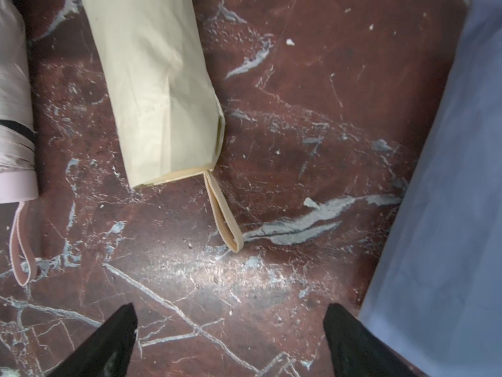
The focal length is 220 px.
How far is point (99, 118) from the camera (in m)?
0.176
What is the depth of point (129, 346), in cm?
9.1
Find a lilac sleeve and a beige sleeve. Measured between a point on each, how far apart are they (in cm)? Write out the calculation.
Lilac sleeve: pixel (467, 201), depth ≈ 10.3 cm
Beige sleeve: pixel (159, 94), depth ≈ 11.6 cm
Gap in the image plane ≈ 16.0 cm
Depth gap = 11.6 - 10.3 = 1.3 cm
Straight-line distance = √(gap in the image plane² + depth gap²) = √(16.0² + 1.3²) = 16.1 cm
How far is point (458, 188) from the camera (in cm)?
10.6
